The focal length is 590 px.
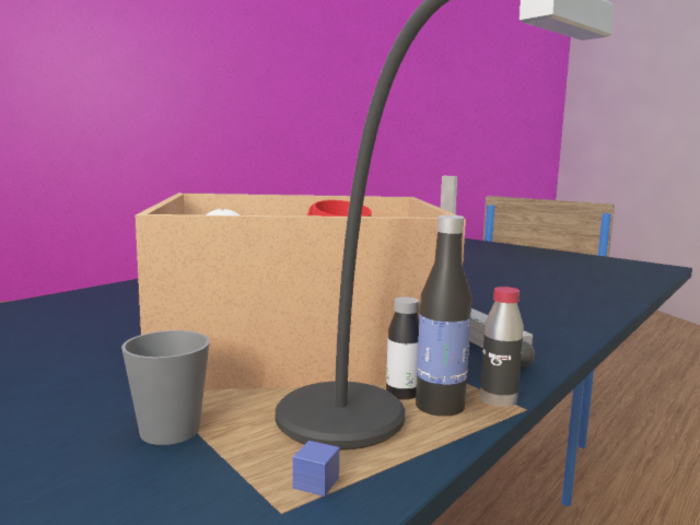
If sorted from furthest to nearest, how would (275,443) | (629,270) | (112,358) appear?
1. (629,270)
2. (112,358)
3. (275,443)

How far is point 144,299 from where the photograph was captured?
0.72 m

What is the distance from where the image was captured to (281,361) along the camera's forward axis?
755 millimetres

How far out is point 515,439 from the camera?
0.68 metres

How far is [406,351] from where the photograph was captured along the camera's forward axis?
0.72m

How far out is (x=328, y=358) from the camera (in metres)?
0.76

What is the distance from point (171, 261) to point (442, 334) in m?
0.33

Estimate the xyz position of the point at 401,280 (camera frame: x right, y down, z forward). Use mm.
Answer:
(67, 23, 752)

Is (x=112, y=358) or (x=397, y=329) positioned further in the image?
(x=112, y=358)

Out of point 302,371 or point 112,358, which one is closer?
point 302,371

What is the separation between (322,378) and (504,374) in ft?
0.76

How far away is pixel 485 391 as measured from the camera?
28.46 inches

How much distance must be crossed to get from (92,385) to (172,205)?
0.902ft

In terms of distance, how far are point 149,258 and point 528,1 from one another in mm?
508

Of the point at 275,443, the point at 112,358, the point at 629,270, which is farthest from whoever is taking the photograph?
the point at 629,270

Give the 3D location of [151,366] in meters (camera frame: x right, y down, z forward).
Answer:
(-0.194, 0.103, 0.587)

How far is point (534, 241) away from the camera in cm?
199.9

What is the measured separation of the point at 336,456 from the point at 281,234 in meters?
0.29

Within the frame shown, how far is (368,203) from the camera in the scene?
3.347ft

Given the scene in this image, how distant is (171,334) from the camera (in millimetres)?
665

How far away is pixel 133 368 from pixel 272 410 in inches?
6.87

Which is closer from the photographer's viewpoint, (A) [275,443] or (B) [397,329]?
(A) [275,443]

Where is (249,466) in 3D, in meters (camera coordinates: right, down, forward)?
(-0.097, 0.198, 0.576)
